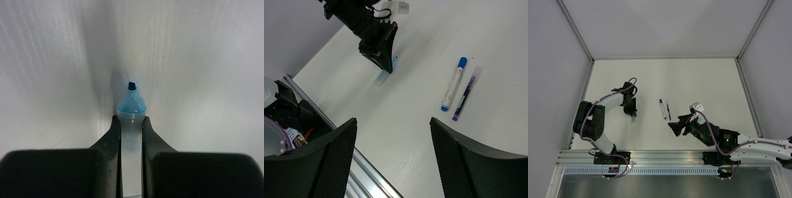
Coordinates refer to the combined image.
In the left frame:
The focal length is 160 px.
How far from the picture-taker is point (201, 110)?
0.165 meters

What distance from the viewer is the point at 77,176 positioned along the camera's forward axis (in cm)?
3.1

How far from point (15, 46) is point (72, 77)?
3.9 cm

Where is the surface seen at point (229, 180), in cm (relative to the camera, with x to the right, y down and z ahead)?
(1.8, 1.6, 3.1)

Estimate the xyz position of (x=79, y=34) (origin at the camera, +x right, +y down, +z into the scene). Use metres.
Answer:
(-0.035, -0.041, 0.102)

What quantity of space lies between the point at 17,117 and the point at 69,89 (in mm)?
56

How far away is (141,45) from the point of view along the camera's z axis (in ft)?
0.367

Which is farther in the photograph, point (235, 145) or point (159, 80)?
point (235, 145)

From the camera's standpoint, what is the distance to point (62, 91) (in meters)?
0.127

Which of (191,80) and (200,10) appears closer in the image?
(200,10)

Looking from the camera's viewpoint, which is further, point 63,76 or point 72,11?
point 63,76

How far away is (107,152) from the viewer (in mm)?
75

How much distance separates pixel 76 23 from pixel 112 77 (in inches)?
1.74

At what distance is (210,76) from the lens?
0.453ft

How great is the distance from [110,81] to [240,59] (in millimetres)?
107

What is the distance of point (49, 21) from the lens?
0.311 ft

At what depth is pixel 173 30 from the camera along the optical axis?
0.108 metres
